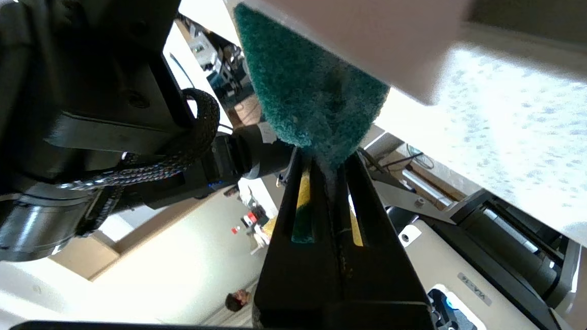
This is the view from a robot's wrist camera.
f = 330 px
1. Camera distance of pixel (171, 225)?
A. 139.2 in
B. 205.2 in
A.
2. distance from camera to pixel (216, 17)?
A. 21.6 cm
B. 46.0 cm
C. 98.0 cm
B.
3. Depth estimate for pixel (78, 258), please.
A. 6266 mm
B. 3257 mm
B.
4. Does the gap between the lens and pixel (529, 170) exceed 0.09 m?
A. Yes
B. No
A.
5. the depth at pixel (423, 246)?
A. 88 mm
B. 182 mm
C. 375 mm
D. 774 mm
C.
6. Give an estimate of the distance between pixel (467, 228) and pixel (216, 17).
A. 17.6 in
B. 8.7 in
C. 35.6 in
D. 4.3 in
A.
